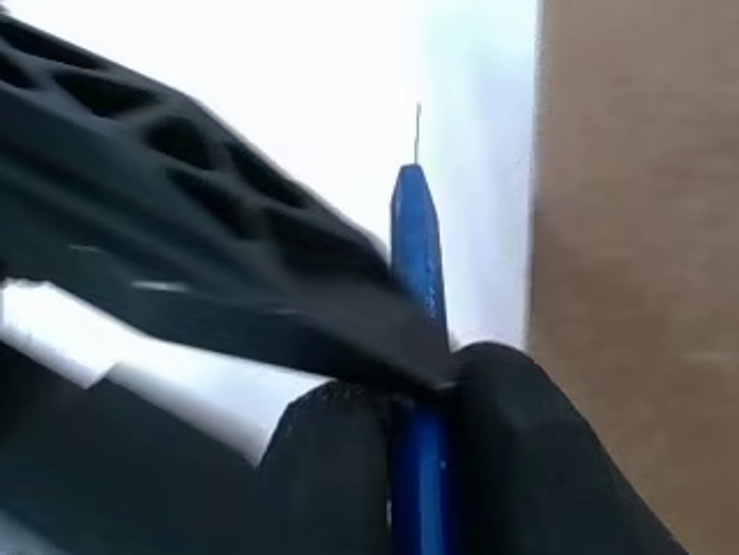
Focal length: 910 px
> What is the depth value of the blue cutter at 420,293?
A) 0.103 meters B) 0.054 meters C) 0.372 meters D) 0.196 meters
A)
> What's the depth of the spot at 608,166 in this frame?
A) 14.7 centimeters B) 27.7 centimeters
A)
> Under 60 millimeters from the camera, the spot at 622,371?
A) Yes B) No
B)
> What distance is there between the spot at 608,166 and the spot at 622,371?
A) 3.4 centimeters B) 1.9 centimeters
A)
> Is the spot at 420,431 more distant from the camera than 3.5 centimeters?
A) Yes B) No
A)
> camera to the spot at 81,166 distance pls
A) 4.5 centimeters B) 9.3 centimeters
B)
